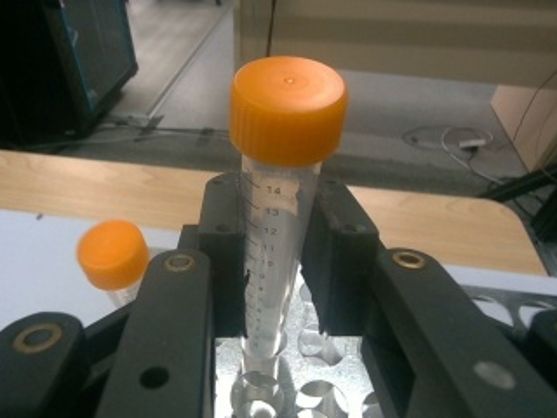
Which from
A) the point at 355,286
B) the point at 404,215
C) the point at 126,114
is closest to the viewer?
the point at 355,286

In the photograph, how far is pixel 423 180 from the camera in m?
1.477

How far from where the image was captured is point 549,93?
1.490m

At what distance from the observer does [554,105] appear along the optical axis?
1.451 metres

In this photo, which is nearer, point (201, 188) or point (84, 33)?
point (201, 188)

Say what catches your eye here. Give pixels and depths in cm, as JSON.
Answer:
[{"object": "tube", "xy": [277, 209], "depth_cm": 7.6}]

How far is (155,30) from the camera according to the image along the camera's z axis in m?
2.479

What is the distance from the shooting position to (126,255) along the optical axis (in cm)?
11.2

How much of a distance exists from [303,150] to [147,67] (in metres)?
2.277

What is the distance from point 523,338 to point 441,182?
1526 mm

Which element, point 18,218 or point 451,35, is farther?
point 451,35

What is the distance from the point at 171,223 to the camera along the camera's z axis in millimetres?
319

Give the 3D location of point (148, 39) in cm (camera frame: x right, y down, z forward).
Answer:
(-83.8, -109.6, 236.7)

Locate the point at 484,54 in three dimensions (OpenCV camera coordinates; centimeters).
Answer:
(66.0, -49.6, 127.5)

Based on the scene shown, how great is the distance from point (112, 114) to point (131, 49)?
354mm

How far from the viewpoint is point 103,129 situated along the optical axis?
5.136 feet

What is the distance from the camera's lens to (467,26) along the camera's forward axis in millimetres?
1221

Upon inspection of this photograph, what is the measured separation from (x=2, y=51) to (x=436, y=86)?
1973 millimetres
